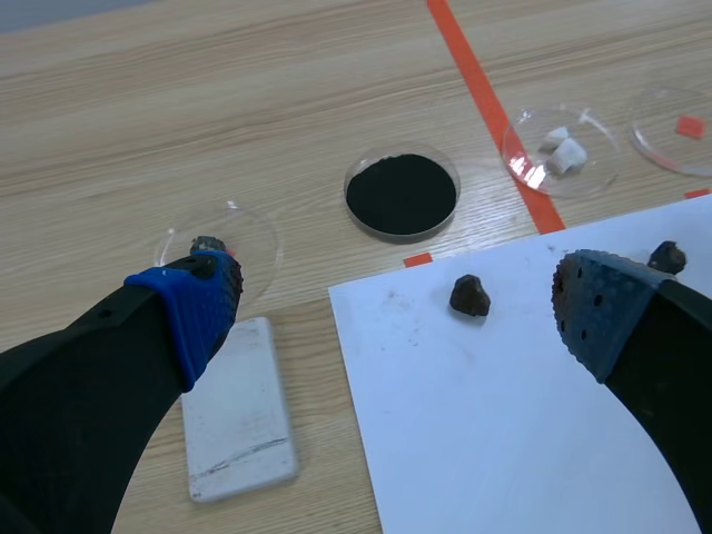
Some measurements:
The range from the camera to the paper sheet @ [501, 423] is 26.6 centimeters.
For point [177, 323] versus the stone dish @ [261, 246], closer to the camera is point [177, 323].
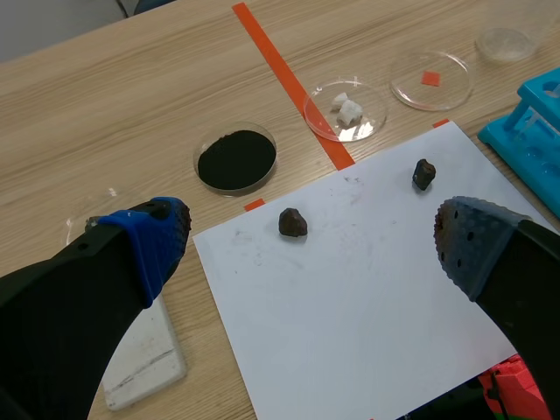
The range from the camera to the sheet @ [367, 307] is 29.0 centimeters.
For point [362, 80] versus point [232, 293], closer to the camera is point [232, 293].
